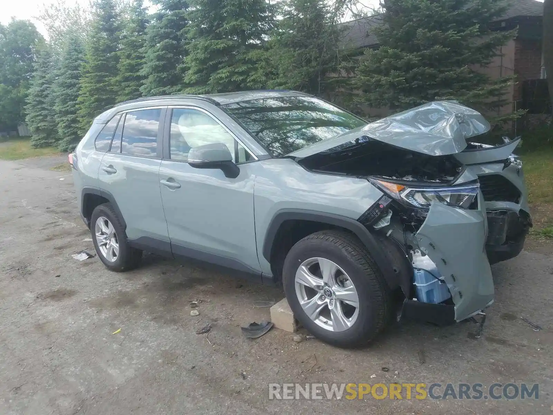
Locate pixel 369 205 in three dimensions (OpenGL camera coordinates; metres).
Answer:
(0.63, 0.01, -3.18)

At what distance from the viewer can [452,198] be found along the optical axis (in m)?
3.20

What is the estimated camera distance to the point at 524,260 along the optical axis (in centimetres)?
504

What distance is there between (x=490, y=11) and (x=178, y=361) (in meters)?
8.78

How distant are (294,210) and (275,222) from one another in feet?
0.67

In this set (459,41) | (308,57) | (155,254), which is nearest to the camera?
(155,254)

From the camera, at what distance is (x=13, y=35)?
117 feet

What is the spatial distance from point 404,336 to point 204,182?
2089mm

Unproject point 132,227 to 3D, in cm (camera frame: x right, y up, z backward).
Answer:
(-154, -21, -505)

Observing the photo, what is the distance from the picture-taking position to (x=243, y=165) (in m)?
3.92

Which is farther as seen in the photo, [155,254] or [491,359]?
[155,254]

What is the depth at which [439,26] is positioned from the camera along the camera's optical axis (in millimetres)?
9133

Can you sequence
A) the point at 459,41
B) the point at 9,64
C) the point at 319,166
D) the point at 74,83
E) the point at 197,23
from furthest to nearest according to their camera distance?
the point at 9,64
the point at 74,83
the point at 197,23
the point at 459,41
the point at 319,166

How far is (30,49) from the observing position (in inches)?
1411

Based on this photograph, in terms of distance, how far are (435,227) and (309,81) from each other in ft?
28.2

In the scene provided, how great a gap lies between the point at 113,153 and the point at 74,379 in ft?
8.49

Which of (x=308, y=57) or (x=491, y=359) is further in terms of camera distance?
(x=308, y=57)

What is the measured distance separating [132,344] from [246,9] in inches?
415

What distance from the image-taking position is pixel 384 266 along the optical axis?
3180mm

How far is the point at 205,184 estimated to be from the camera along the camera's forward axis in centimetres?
412

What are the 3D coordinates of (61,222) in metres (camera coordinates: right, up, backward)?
(-3.79, -0.27, -8.34)

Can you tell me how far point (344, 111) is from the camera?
17.3 ft

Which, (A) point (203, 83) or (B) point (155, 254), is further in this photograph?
(A) point (203, 83)
